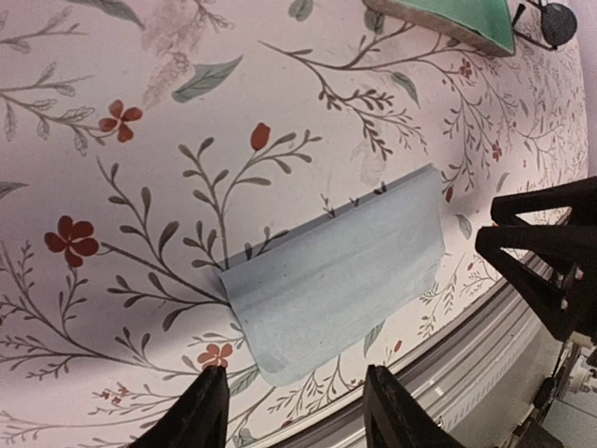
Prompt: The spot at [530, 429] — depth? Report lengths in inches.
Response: 20.9 inches

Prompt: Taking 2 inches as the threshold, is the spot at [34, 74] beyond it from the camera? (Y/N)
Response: Y

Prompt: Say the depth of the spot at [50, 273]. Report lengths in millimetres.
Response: 91 millimetres

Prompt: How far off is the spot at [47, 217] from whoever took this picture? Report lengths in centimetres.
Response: 8.8 centimetres

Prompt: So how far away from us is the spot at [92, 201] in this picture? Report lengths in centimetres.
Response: 9.6 centimetres

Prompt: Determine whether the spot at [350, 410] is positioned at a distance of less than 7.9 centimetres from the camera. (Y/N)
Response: N

